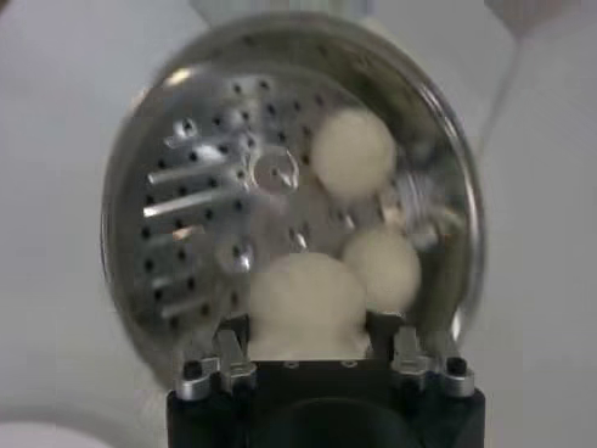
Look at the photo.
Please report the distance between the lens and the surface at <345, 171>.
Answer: ~13.1 inches
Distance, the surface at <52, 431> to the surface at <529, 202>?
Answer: ~23.8 inches
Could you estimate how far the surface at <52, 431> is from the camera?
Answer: ~14.1 inches
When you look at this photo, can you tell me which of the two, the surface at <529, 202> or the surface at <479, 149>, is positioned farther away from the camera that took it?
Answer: The surface at <479, 149>
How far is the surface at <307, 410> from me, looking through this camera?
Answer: ~5.2 inches
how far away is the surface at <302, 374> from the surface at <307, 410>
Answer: ~1.0 inches
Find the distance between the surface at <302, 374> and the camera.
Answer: ~6.1 inches
